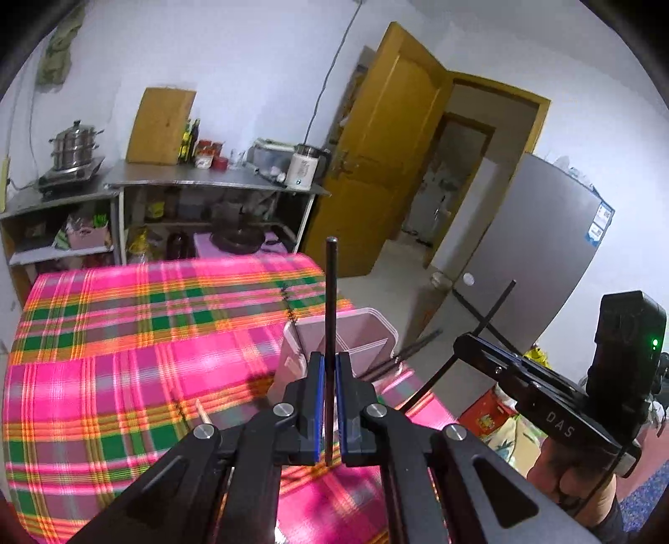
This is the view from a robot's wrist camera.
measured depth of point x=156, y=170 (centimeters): 94.5
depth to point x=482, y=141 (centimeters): 244.7
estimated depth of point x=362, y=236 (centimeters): 197.6
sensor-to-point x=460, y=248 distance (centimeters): 275.7
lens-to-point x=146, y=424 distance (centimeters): 23.7
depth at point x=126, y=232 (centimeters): 100.9
